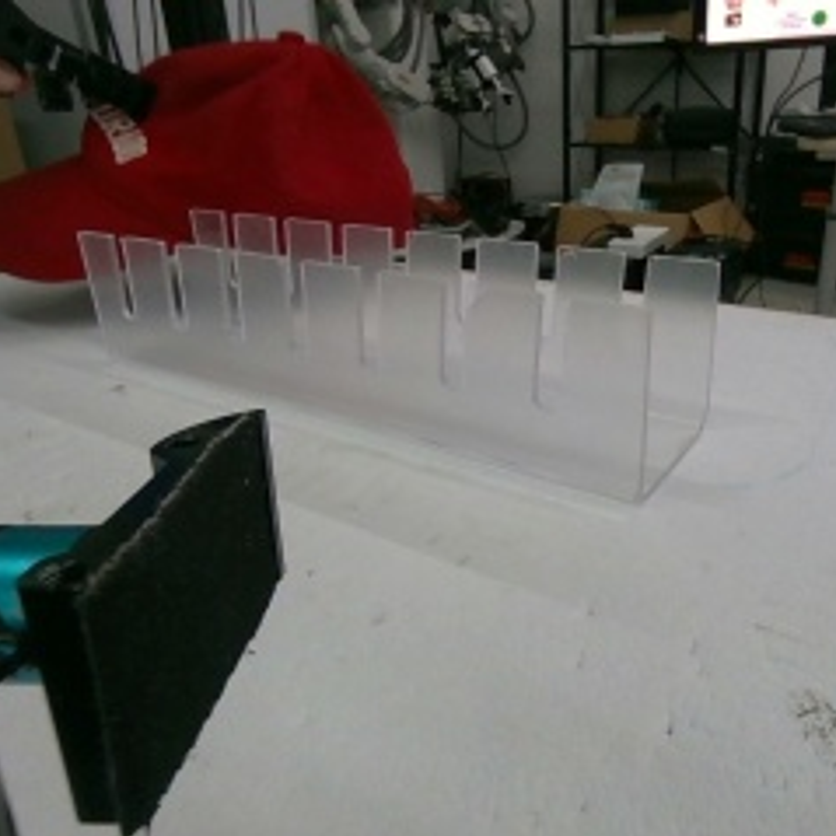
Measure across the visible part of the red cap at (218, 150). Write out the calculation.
Actual size ≈ 22.9 cm
Edges: (10, 178), (391, 128)
Size in pixels = √((391 − 10)² + (178 − 128)²) = 384 px
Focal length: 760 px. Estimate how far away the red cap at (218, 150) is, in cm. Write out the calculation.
Distance from the camera = focal length × actual size ÷ size in pixels = 760 × 22.9 ÷ 384 = 45.3 cm
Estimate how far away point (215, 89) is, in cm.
45.6
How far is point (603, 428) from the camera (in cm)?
24.4
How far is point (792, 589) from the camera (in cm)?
20.7
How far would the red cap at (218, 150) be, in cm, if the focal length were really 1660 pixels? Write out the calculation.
Distance from the camera = focal length × actual size ÷ size in pixels = 1660 × 22.9 ÷ 384 = 99.0 cm
